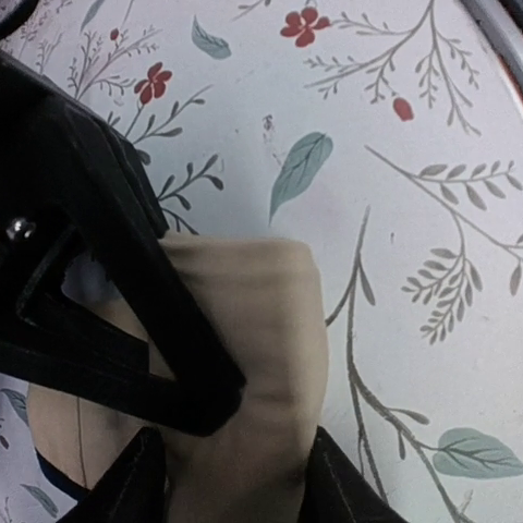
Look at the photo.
Operator: find the forward offset of the underwear near column 262, row 316 from the fingertips along the gripper's pointing direction
Reply in plain English.
Robot: Around 0.011 m to go.
Operator: For a straight-on approach to the underwear near column 262, row 316, what lateral and vertical repositioning does the gripper need first? Reply in plain English.
Robot: Move 0.007 m right and 0.036 m up.
